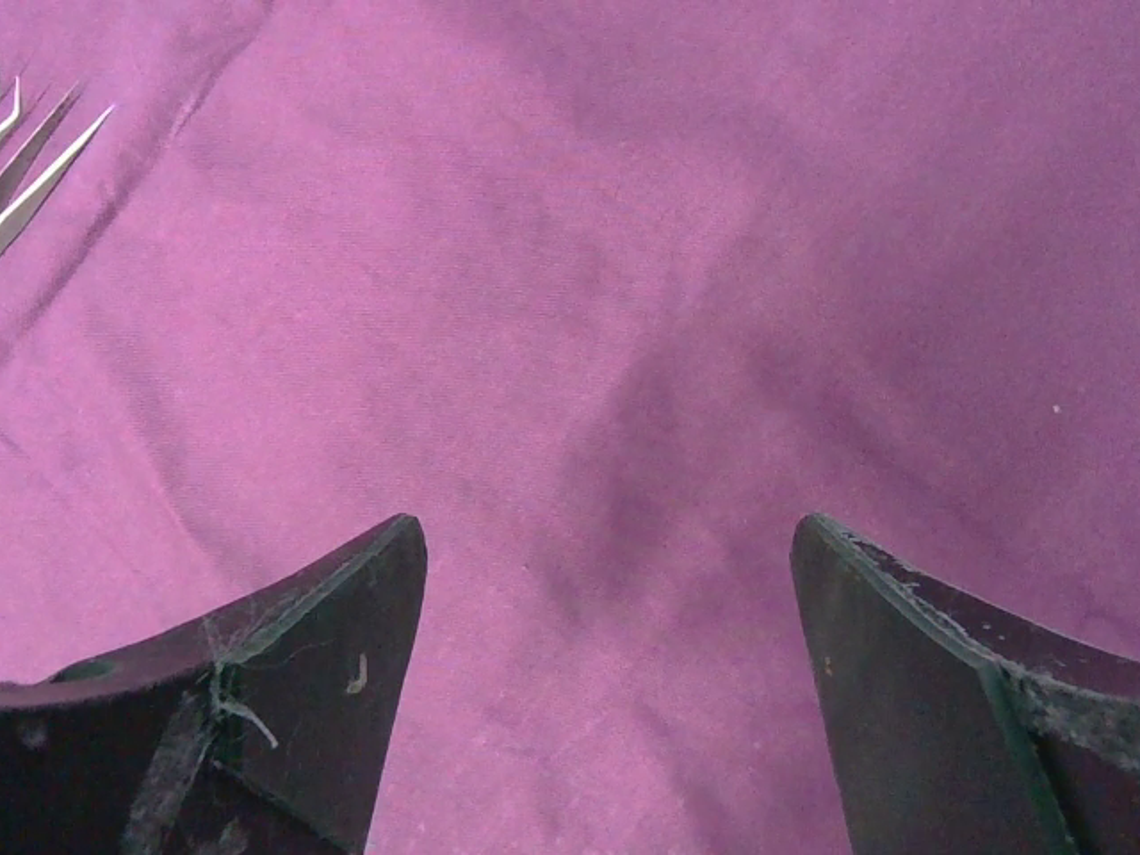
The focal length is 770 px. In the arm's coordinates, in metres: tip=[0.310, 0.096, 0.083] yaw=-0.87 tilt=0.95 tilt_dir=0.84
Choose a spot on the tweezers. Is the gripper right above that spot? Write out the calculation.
Tweezers: pixel (2, 212)
Where the gripper would land: (659, 516)
Error right in the picture ~ -0.235 m
Error up in the picture ~ 0.107 m
Picture right, in the arm's axes = (cos(yaw), sin(yaw)) = (cos(-0.87), sin(-0.87)) = (0.645, -0.764)
Picture up, in the arm's axes = (-sin(yaw), cos(yaw)) = (0.764, 0.645)
Move = error right * picture right + error up * picture up = -0.235 * (0.645, -0.764) + 0.107 * (0.764, 0.645) = (-0.070, 0.249) m
New position = tip + move = (0.310, 0.096) + (-0.070, 0.249) = (0.240, 0.345) m
Length of the move = sqrt((-0.070)**2 + 0.249**2) = 0.259 m
Lined up (within 0.02 m)? 0.259 >= 0.02, so no
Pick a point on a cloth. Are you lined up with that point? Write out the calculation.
Cloth: pixel (617, 280)
Where the gripper would land: (659, 516)
Error right in the picture ~ -0.013 m
Error up in the picture ~ 0.070 m
Picture right, in the arm's axes = (cos(yaw), sin(yaw)) = (cos(-0.87), sin(-0.87)) = (0.645, -0.764)
Picture up, in the arm's axes = (-sin(yaw), cos(yaw)) = (0.764, 0.645)
Move = error right * picture right + error up * picture up = -0.013 * (0.645, -0.764) + 0.070 * (0.764, 0.645) = (0.045, 0.055) m
New position = tip + move = (0.310, 0.096) + (0.045, 0.055) = (0.355, 0.151) m
Length of the move = sqrt(0.045**2 + 0.055**2) = 0.071 m
Lined up (within 0.02 m)? 0.071 >= 0.02, so no
